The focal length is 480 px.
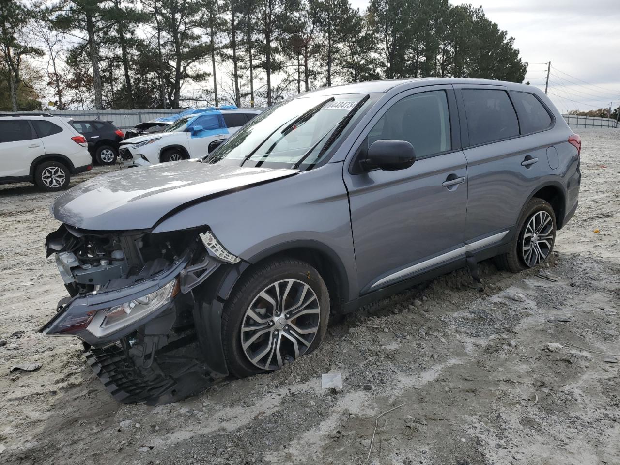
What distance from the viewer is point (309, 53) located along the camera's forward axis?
1502 inches

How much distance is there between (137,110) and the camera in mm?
28078

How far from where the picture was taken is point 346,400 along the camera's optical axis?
2.78 metres

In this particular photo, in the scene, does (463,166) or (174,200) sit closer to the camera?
(174,200)

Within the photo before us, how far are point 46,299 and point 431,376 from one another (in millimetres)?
3645

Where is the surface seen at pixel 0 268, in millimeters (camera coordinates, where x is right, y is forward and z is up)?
(-3690, 5699, -424)

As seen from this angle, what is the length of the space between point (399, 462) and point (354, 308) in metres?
1.16

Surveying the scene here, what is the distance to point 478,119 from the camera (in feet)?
13.1

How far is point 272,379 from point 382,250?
113 cm

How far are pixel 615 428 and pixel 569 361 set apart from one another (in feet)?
2.26

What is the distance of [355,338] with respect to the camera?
3.46 m

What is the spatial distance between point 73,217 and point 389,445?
84.4 inches

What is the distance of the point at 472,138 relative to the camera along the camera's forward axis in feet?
12.8

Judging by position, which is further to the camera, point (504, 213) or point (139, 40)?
point (139, 40)

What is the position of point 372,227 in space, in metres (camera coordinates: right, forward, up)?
(0.42, 3.21, 0.03)

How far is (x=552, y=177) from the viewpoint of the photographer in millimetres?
4531

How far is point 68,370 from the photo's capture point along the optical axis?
3.28m

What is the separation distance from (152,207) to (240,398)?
1.22 metres

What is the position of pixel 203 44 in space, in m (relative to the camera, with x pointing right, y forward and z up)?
(-7.61, 34.22, 13.46)

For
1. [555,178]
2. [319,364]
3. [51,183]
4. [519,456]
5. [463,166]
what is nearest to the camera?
[519,456]

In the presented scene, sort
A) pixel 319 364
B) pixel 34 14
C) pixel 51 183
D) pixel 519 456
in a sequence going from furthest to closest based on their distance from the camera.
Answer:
pixel 34 14 → pixel 51 183 → pixel 319 364 → pixel 519 456

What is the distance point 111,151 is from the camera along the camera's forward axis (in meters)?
17.3

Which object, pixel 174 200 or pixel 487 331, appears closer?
pixel 174 200
